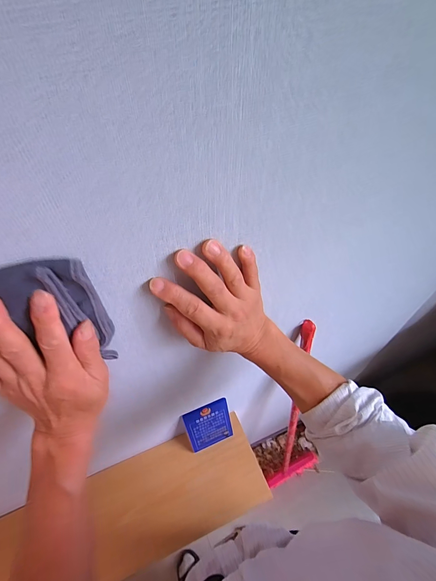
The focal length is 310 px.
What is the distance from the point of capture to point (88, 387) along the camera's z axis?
0.985 feet

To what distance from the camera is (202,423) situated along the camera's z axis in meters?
0.671

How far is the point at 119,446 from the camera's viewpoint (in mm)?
610

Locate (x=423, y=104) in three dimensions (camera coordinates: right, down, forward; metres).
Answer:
(0.450, -0.408, 0.680)

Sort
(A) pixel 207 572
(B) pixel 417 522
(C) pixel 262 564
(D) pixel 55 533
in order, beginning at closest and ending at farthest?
1. (B) pixel 417 522
2. (D) pixel 55 533
3. (C) pixel 262 564
4. (A) pixel 207 572

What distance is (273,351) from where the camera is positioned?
39.0 centimetres

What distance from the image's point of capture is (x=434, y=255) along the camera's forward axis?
770mm

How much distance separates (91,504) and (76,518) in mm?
429

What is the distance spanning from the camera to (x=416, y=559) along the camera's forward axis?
0.227 meters

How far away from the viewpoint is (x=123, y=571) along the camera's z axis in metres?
0.625

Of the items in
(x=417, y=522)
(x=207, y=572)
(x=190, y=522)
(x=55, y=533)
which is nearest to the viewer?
(x=417, y=522)

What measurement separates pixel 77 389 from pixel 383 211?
884 millimetres

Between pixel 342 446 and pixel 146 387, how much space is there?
0.282m

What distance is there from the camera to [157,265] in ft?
0.934

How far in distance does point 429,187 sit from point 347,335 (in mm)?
518

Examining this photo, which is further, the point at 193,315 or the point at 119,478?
the point at 119,478

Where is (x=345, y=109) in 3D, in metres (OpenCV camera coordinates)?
(0.332, -0.469, 0.802)

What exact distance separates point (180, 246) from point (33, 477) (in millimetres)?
278

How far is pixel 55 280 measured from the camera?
0.787 feet

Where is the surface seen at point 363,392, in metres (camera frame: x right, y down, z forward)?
(0.189, 0.133, 0.404)

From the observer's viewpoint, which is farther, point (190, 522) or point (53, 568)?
point (190, 522)

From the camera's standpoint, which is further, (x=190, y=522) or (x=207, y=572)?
(x=190, y=522)

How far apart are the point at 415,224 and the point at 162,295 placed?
2.571 feet
